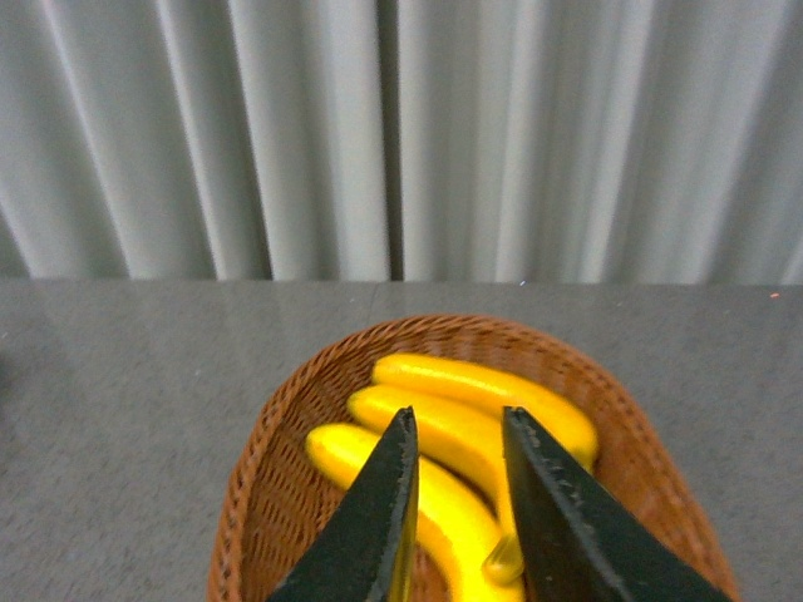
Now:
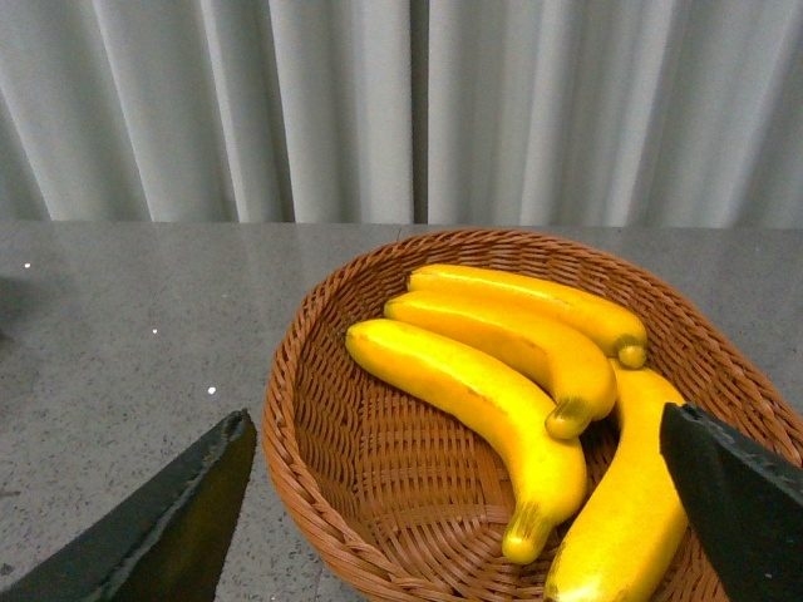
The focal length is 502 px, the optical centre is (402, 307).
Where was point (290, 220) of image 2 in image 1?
[268, 275]
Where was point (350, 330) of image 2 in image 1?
[310, 435]
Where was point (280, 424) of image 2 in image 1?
[226, 573]
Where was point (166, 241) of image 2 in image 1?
[143, 303]
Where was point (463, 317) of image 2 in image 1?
[421, 421]
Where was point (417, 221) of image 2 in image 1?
[394, 277]
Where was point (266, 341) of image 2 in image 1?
[235, 430]
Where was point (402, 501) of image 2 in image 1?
out of view
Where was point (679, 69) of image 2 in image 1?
[649, 134]
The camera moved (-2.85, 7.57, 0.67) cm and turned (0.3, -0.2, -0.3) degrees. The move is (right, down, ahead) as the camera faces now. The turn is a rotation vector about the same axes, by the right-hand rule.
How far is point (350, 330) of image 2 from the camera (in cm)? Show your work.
Same point in image 1: (310, 435)
Lens distortion: small
Corrected for the turn = (310, 435) rotated by (-0.3, 0.2, 0.3) degrees = (311, 437)
Shift in y = 437 − 330 = 107 px
Pixels from centre = 437 − 307 = 130 px
Depth = (focal length × move down − pixels from centre × move ahead) ÷ shift = (502 × 7.57 − 130 × 0.67) ÷ 107 = (3800.14 − 87.1) ÷ 107 = 3713.04 ÷ 107 = 34.7 cm
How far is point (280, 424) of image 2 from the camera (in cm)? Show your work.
Same point in image 1: (226, 573)
Lens distortion: small
Corrected for the turn = (226, 573) rotated by (-0.3, 0.2, 0.3) degrees = (226, 575)
Shift in y = 575 − 424 = 151 px
Pixels from centre = 575 − 307 = 268 px
Depth = (focal length × move down − pixels from centre × move ahead) ÷ shift = (502 × 7.57 − 268 × 0.67) ÷ 151 = (3800.14 − 179.56) ÷ 151 = 3620.58 ÷ 151 = 24.0 cm
